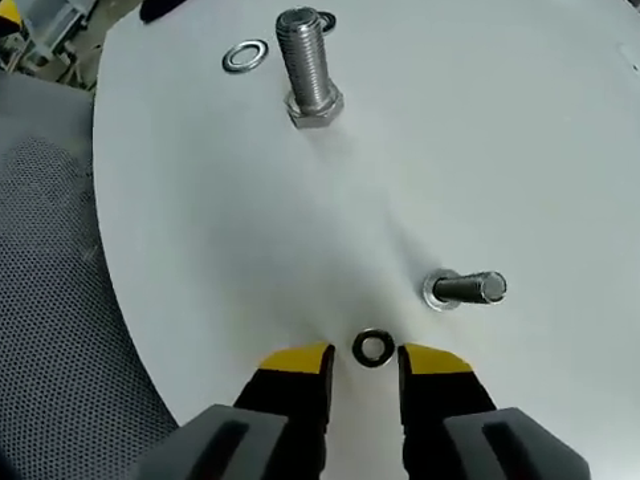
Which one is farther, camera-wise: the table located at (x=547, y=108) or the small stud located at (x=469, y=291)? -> That's the table.
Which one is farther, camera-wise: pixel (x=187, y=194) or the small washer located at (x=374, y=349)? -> That's pixel (x=187, y=194).
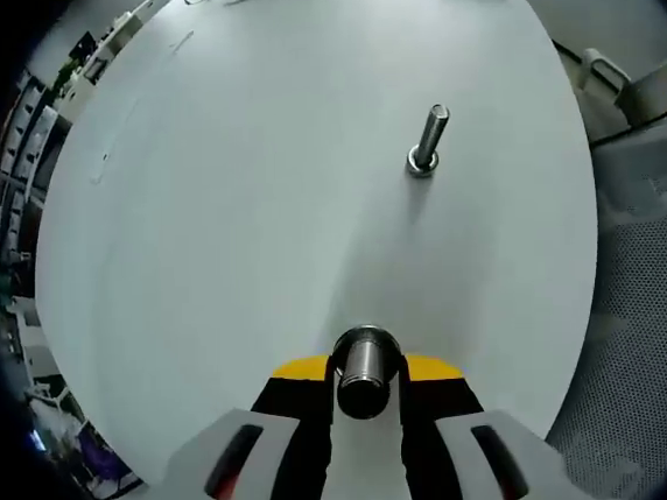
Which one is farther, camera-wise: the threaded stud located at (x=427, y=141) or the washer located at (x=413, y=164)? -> That's the washer.
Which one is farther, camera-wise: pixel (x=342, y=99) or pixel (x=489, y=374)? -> That's pixel (x=342, y=99).
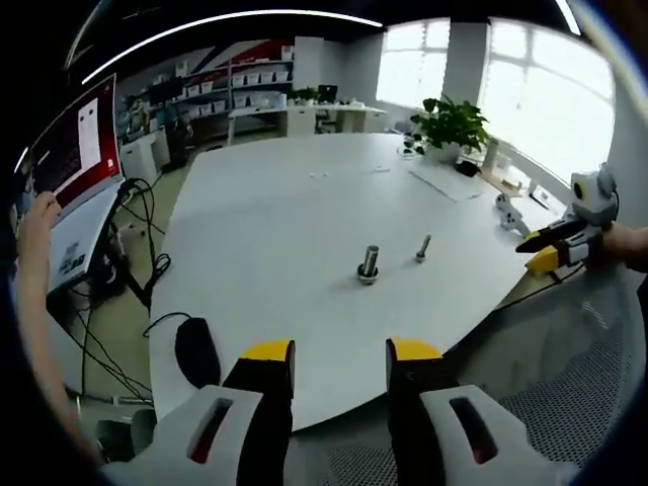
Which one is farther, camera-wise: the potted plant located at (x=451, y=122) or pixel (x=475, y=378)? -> That's the potted plant located at (x=451, y=122).
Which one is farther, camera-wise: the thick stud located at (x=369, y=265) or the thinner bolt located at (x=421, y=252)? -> That's the thinner bolt.
